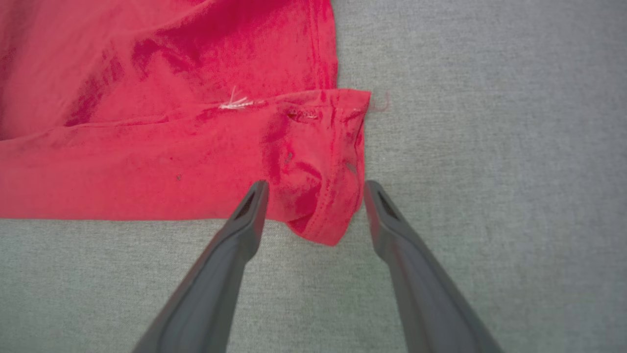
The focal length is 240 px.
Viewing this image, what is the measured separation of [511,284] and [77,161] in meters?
0.280

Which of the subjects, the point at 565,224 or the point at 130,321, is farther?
the point at 130,321

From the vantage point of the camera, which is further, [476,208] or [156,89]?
[156,89]

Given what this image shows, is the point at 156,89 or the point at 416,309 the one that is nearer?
the point at 416,309

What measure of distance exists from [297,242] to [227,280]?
0.246ft

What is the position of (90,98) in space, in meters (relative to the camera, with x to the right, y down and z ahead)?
(-0.162, -0.055, 0.169)

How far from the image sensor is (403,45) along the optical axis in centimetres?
15.7

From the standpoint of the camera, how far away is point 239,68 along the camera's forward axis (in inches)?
6.36

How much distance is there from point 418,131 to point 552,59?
0.103 meters

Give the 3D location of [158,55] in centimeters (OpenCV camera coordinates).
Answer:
(-10.4, -8.1, 16.0)

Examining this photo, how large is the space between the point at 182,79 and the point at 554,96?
9.34 inches

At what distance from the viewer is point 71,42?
20.0 cm

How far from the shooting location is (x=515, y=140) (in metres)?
0.137

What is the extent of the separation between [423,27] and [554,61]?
86 mm

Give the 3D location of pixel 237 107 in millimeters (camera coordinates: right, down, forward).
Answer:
(-47, -42, 151)

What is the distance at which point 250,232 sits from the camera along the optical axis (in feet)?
0.264

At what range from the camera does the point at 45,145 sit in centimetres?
16.5

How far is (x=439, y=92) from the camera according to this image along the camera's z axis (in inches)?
5.80

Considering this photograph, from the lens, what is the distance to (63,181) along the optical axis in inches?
6.23

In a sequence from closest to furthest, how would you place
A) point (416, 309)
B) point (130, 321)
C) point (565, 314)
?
point (416, 309)
point (565, 314)
point (130, 321)

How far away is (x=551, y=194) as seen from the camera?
12.9cm

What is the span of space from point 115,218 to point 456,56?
0.246 meters

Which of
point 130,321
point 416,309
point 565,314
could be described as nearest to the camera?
point 416,309
